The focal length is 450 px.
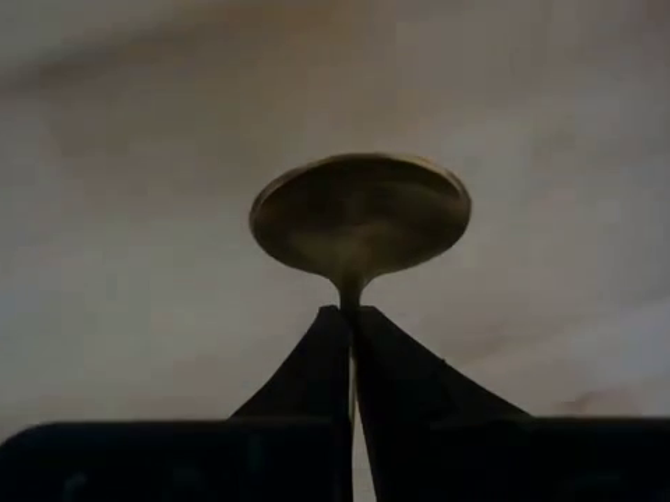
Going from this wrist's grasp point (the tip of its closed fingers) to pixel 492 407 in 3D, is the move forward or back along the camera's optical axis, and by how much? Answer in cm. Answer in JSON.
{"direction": "back", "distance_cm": 4.7}

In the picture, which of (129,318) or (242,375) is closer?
(129,318)

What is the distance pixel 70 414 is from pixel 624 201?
0.215 metres

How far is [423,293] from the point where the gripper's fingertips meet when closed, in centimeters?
6.4

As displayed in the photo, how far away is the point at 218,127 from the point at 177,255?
42 millimetres

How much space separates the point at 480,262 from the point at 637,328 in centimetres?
9.6

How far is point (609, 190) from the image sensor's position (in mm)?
163

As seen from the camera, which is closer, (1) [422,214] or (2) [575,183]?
(1) [422,214]

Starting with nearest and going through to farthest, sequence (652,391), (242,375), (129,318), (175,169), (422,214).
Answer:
(422,214)
(175,169)
(129,318)
(242,375)
(652,391)

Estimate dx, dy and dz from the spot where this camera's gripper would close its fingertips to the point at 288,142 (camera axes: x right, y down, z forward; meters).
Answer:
(-0.017, -0.051, 0.017)

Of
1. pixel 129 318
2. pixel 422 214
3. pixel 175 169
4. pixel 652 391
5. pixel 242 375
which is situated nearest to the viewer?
pixel 422 214

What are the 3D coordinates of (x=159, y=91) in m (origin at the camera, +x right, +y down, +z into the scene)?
(-0.044, -0.041, 0.112)

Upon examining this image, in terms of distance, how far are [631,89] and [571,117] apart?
0.065ft

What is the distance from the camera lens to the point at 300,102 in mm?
122

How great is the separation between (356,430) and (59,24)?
0.180m

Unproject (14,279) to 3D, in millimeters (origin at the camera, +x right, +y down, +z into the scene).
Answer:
(-95, 8, 128)

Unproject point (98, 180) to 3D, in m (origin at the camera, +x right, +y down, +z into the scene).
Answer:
(-0.064, -0.019, 0.119)

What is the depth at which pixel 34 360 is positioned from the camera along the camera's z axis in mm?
143

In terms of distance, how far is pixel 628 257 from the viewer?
182mm

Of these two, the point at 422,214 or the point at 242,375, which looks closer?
the point at 422,214

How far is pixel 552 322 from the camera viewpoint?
19.1 cm

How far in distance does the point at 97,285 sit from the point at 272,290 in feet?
0.180

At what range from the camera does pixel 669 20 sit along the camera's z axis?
0.445 ft

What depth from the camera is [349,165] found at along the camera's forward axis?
0.090 meters

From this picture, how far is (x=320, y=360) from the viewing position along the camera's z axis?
75mm

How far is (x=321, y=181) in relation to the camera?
9.1cm

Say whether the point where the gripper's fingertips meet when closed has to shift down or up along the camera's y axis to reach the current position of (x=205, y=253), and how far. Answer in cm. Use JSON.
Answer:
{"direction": "up", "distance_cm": 1.9}
